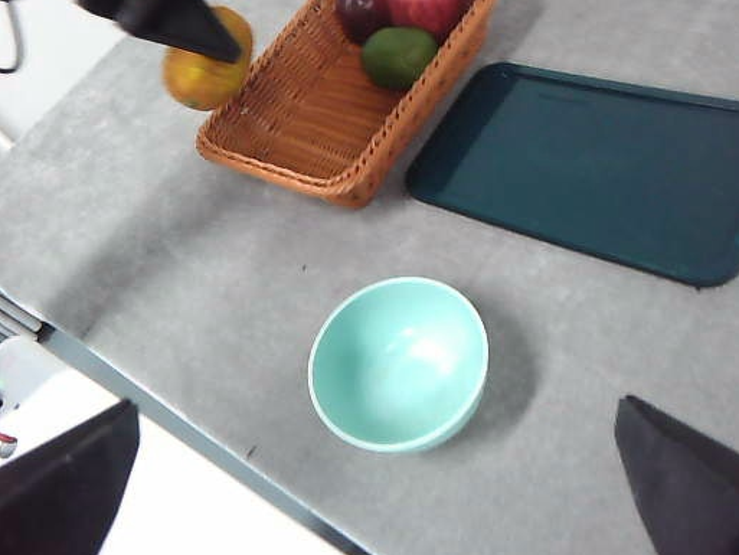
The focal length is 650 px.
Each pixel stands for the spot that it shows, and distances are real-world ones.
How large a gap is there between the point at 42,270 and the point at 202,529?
1.131 feet

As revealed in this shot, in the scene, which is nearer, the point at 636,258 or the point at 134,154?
the point at 636,258

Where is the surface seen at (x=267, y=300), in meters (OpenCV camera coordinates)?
(-0.086, 0.019, 0.546)

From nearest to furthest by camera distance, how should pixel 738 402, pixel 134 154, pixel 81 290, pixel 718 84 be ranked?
pixel 738 402
pixel 718 84
pixel 81 290
pixel 134 154

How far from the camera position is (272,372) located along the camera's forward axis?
508mm

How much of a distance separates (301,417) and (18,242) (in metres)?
0.414

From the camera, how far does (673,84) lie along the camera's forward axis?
525mm

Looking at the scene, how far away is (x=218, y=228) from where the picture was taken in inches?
24.00

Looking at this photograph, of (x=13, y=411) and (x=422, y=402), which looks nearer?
(x=422, y=402)

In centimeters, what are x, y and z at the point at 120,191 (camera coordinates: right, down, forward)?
(-26.3, -9.1, 68.9)

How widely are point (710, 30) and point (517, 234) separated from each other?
24.9 cm

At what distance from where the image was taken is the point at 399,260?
1.719 feet

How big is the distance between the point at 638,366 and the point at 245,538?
284 millimetres

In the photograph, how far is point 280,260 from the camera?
0.565 meters

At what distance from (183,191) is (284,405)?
10.91 inches

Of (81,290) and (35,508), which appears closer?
(35,508)

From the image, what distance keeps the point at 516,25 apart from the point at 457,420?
42.0 centimetres

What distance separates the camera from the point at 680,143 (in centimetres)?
48.9

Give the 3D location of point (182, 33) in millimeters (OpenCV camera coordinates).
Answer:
(-137, -178, 474)

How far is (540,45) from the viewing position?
0.599 metres

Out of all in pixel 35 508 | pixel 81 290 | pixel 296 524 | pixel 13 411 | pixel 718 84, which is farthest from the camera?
pixel 81 290

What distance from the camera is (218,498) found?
1.540 ft

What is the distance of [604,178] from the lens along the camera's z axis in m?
0.495
